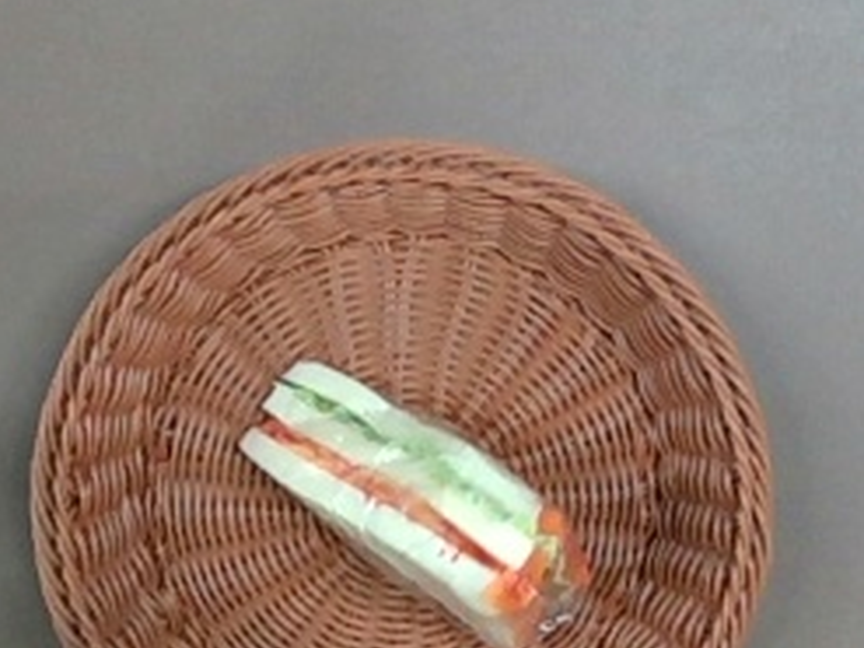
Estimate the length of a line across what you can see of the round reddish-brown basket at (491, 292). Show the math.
True size ≈ 28.8 cm
Edges: (36, 502), (767, 502)
Size in the image = 767 − 36 = 731 px
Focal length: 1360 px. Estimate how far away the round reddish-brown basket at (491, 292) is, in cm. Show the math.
Depth = focal length × true size / size in the image = 1360 × 28.8 / 731 = 53.6 cm
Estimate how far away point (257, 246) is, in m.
0.543
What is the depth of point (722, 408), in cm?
52.7
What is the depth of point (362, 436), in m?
0.516
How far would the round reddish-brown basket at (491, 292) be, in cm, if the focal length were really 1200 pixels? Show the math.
Depth = focal length × true size / size in the image = 1200 × 28.8 / 731 = 47.3 cm
